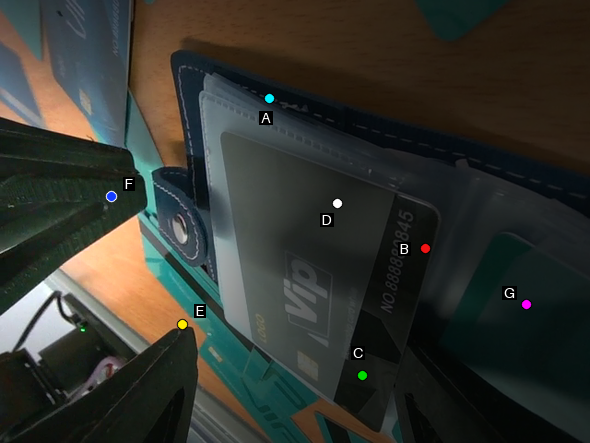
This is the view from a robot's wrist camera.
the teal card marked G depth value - 64 mm.
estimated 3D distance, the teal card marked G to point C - 51 mm.
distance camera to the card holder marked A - 83 mm.
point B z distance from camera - 67 mm.
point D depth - 75 mm.
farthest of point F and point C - Point F.
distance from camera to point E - 230 mm.
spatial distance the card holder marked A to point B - 47 mm.
